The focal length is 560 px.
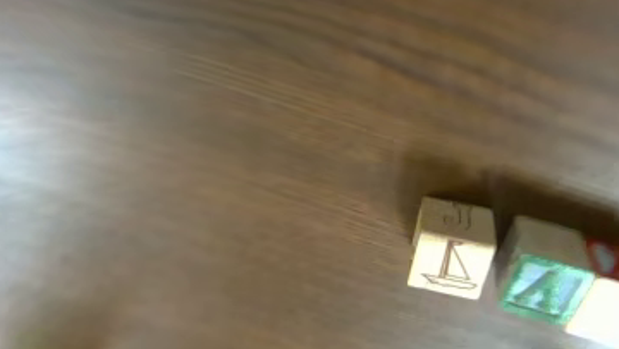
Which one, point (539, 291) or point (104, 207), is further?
point (104, 207)

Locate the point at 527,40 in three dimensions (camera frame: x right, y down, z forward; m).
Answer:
(0.083, -0.051, 0.210)

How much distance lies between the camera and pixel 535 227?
9.23 inches

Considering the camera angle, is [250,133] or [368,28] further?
[250,133]

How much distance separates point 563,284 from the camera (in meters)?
0.22

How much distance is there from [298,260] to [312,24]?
116mm

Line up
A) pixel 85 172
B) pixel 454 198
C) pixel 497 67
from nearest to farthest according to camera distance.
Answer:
pixel 497 67 < pixel 454 198 < pixel 85 172

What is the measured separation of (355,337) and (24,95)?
0.668 ft

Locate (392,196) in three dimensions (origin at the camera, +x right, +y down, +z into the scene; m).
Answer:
(0.038, 0.010, 0.252)

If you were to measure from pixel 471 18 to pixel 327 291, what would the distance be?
14.9 cm

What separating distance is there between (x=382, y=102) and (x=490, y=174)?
56mm

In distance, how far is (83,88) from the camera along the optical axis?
26.3 centimetres

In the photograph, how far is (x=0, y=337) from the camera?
1.172ft

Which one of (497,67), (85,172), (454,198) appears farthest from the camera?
(85,172)

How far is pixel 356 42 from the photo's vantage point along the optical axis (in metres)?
0.23

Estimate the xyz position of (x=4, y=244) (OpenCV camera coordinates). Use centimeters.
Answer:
(-17.2, 4.0, 32.0)

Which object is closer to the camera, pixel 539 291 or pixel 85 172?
pixel 539 291

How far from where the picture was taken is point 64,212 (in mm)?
299

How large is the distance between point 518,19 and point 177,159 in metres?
0.16

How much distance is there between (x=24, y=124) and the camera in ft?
0.92

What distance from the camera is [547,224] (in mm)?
237

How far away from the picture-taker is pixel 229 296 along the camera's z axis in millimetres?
300
